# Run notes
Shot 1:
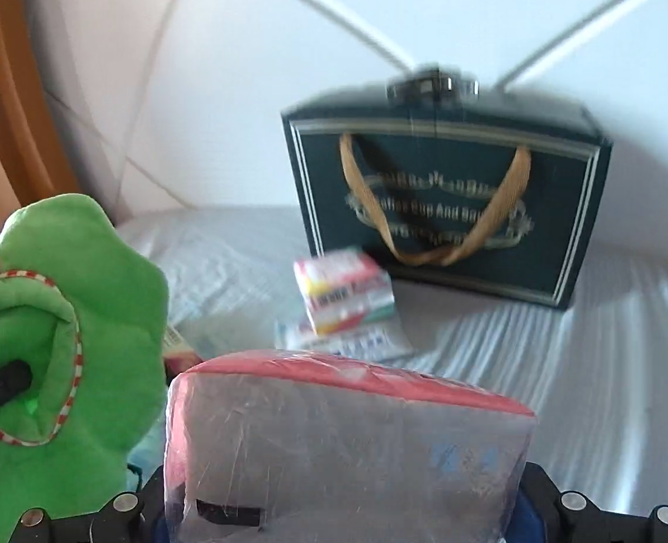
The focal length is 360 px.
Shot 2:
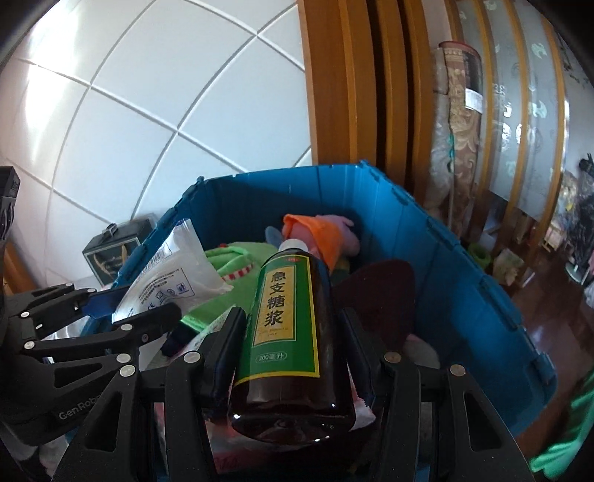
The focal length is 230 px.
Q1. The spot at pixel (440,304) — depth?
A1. 9.0 inches

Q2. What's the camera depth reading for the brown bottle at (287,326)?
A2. 3.6 inches

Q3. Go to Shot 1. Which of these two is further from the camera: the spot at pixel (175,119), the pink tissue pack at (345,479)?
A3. the spot at pixel (175,119)

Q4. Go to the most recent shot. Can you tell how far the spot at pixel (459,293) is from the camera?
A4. 7.7 inches

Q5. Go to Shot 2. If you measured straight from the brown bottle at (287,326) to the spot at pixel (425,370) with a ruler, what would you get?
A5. 2.3 inches

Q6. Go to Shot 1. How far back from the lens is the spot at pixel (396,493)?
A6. 2.6 inches

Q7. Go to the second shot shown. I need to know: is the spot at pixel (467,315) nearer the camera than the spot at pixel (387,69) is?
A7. yes

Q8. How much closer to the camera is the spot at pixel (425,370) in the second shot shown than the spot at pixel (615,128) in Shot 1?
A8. 9.1 inches

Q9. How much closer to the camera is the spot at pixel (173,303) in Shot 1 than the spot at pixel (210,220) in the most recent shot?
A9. 3.5 inches

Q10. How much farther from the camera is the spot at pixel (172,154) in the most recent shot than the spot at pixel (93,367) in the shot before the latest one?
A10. 17.8 inches

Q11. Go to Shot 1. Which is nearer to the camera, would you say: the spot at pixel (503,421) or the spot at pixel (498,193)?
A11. the spot at pixel (503,421)

